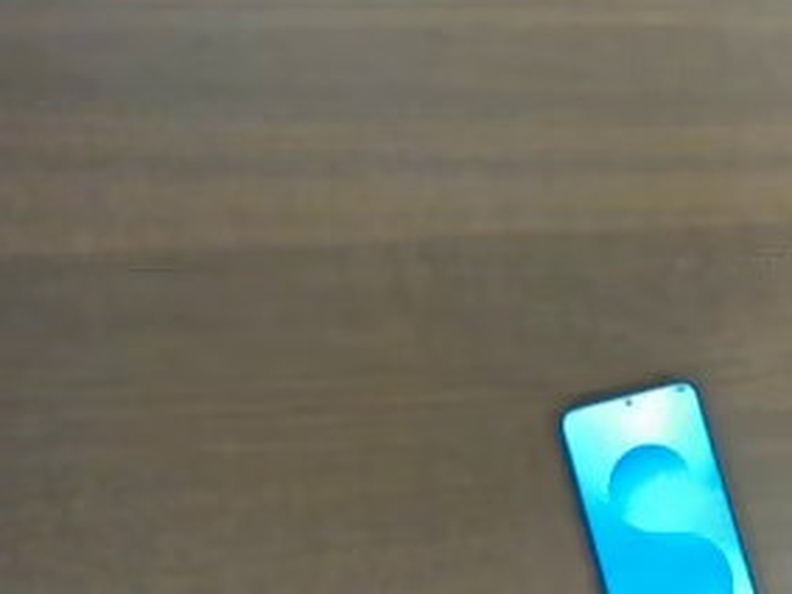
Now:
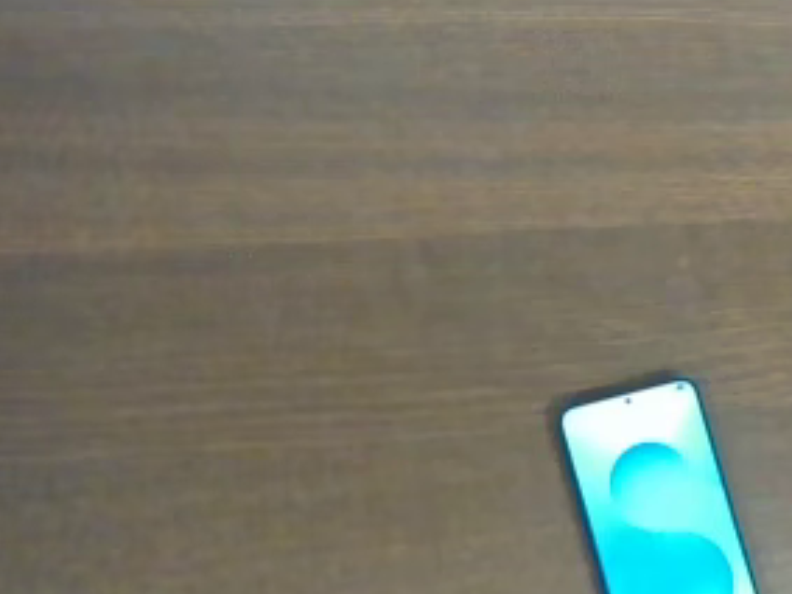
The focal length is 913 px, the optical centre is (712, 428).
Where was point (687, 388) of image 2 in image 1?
[688, 390]
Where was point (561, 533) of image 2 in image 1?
[561, 535]
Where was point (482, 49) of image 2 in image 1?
[484, 50]
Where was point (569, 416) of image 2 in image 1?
[570, 418]
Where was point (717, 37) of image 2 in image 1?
[719, 39]
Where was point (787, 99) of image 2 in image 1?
[789, 101]
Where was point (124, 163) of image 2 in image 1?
[125, 164]
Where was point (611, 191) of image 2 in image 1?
[612, 193]
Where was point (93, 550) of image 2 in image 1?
[93, 551]
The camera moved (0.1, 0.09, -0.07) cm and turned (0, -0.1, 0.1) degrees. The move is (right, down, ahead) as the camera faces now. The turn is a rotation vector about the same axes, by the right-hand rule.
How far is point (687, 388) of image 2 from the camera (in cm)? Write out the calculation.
Same point in image 1: (688, 390)
Lens distortion: small
With the camera's turn undone = (688, 390) rotated by (0, 0.1, -0.1) degrees = (690, 390)
Parallax in x = 690 − 687 = 3 px, too small to triangulate
Estimated depth ≈ 48.3 cm
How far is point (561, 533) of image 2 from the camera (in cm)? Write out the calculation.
Same point in image 1: (561, 535)
Lens distortion: small
With the camera's turn undone = (561, 535) rotated by (0, 0.1, -0.1) degrees = (563, 535)
Parallax in x = 563 − 561 = 2 px, too small to triangulate
Estimated depth ≈ 46.4 cm
